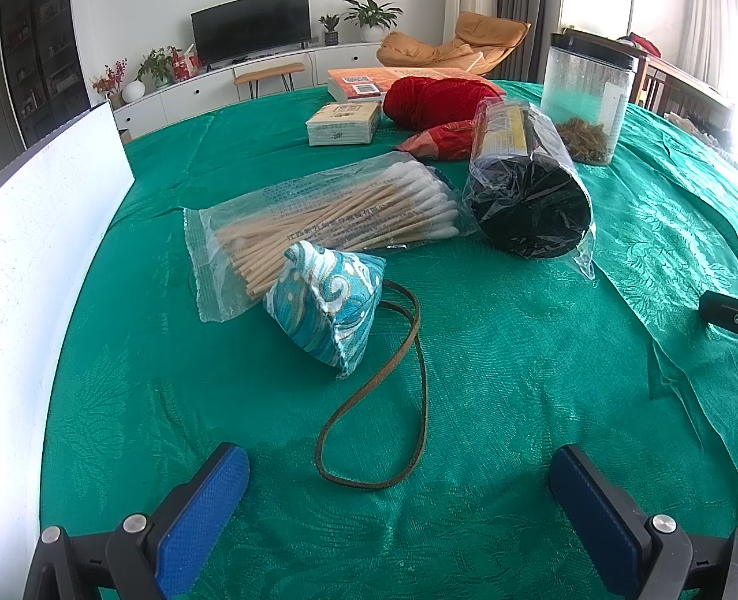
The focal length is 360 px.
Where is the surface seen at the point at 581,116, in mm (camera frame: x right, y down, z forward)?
(177, -167, 239)

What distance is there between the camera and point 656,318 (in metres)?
0.136

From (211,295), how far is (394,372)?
81 mm

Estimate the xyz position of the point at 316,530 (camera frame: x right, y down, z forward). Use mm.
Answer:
(-17, 67, 89)

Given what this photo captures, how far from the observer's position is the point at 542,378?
0.120m

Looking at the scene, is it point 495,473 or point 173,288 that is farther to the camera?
point 173,288

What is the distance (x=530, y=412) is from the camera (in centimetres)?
11.1

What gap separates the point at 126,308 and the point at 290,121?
0.273 metres

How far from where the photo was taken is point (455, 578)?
7.6cm

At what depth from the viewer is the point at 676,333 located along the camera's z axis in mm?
129

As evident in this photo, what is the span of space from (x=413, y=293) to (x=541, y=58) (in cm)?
264.7

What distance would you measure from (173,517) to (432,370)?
98mm

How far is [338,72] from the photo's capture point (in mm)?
416

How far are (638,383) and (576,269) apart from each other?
70mm

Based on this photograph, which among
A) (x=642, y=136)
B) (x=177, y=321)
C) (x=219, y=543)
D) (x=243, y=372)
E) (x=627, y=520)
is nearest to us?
(x=627, y=520)

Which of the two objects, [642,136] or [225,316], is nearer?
[225,316]

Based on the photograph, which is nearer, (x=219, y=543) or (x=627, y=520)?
(x=627, y=520)

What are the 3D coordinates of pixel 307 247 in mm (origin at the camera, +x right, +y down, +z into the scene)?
(-19, -17, 109)

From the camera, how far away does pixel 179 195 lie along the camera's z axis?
0.251 meters

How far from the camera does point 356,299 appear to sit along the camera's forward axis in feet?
0.381

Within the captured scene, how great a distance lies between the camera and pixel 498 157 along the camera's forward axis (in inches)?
5.58

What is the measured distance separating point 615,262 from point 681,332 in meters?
0.055

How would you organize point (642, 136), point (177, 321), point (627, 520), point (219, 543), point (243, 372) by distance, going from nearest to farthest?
point (627, 520), point (219, 543), point (243, 372), point (177, 321), point (642, 136)
